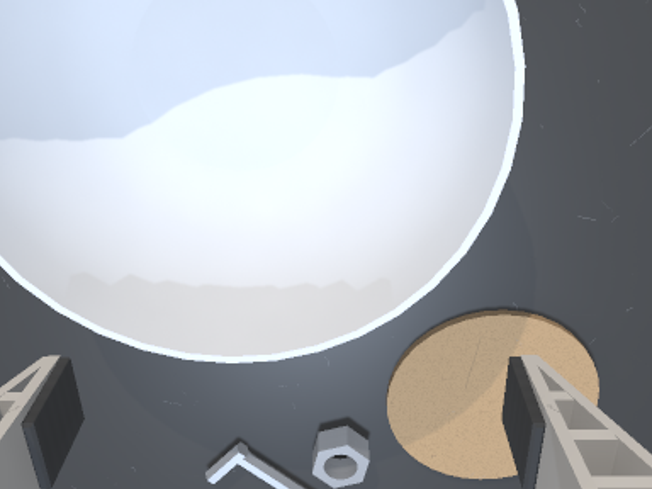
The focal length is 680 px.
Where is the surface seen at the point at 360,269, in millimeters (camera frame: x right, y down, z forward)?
(13, 9, 260)

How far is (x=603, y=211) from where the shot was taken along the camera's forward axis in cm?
28.7

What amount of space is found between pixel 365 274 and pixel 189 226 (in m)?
0.075

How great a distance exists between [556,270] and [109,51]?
206mm

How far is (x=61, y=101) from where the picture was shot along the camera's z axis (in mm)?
250

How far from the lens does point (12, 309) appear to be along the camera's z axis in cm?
31.2

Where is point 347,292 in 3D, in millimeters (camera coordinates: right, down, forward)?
(8, 18, 259)

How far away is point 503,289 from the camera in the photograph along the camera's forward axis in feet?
1.001

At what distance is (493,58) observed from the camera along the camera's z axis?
0.212 m

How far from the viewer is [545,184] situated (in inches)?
11.06

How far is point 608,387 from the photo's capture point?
33.1 centimetres

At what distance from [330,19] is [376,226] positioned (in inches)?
3.11

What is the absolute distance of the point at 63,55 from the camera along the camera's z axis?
0.800 feet
